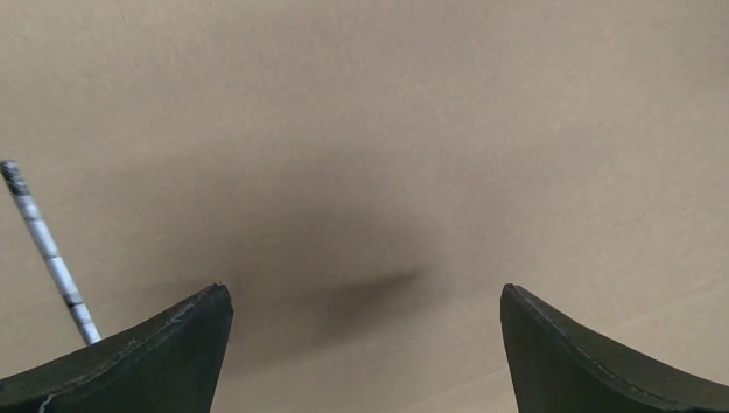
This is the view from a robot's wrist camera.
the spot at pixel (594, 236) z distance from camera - 7.3 inches
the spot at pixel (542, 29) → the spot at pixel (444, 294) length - 3.7 inches
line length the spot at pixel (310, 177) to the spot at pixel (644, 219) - 5.1 inches
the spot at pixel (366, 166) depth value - 6.3 inches
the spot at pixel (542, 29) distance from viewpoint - 6.5 inches
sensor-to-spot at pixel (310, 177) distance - 6.2 inches
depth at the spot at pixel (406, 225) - 6.6 inches
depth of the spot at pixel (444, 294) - 7.0 inches
